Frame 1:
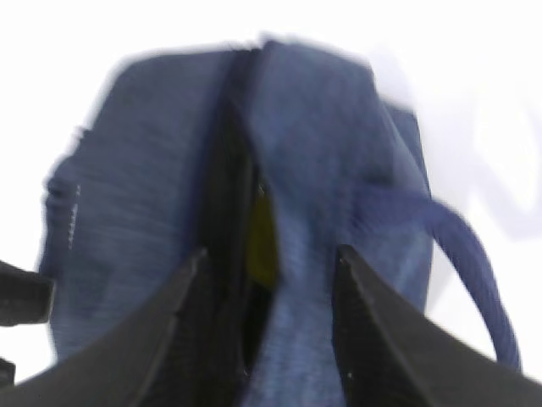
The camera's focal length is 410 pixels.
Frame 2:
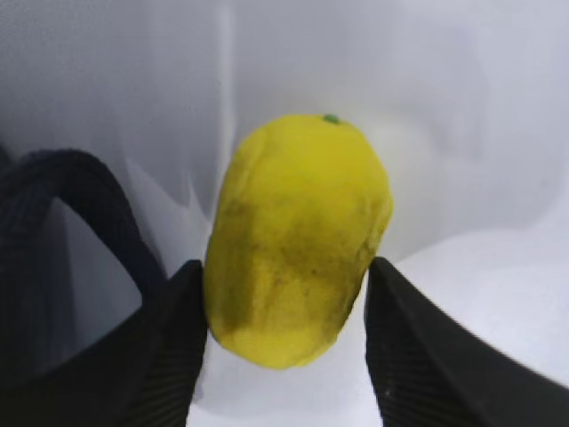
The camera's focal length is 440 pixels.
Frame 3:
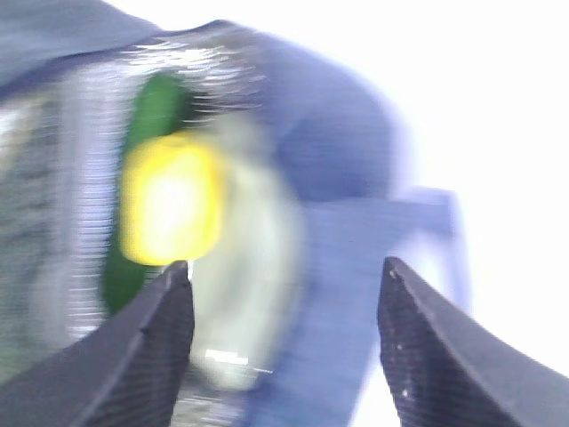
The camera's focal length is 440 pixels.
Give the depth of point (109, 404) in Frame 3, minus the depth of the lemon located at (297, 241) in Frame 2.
-1.3 inches

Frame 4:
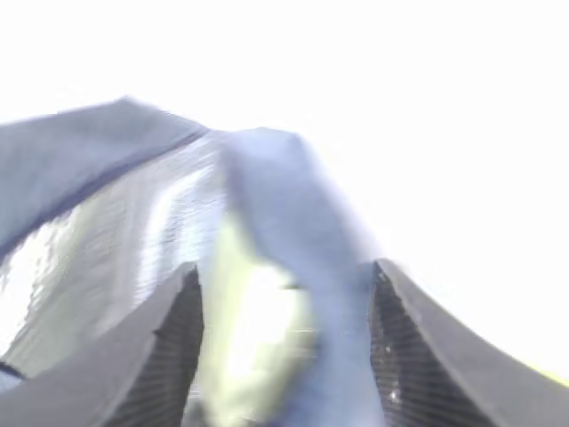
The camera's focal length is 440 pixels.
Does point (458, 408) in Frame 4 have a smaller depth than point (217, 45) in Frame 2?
Yep

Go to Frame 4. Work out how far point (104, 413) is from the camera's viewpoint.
2.4 inches

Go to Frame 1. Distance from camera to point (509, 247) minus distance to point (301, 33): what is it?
-2.5 inches

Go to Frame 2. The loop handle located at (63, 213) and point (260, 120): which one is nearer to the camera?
Point (260, 120)

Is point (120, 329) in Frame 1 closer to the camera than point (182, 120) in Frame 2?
Yep

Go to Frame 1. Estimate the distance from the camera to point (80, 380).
2.5 inches

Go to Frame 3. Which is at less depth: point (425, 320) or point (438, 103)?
Point (425, 320)

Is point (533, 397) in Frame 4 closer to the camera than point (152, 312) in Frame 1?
Yep

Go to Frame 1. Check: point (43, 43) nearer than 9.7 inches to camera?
Nope

